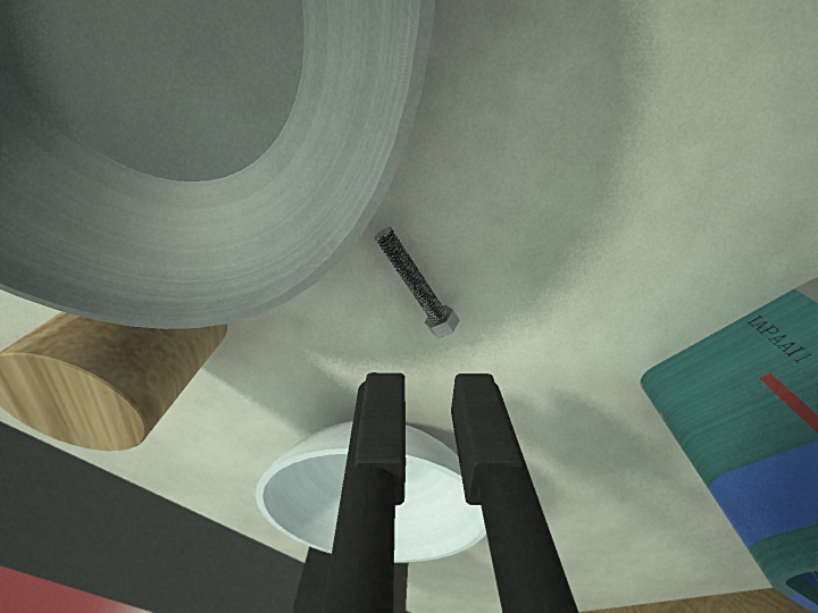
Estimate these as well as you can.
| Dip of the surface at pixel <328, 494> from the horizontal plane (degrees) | 45 |
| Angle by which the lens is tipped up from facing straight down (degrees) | 35 |
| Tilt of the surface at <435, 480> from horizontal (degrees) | 32 |
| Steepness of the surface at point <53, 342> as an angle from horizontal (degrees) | 90 |
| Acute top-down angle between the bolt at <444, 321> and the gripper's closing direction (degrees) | 57 |
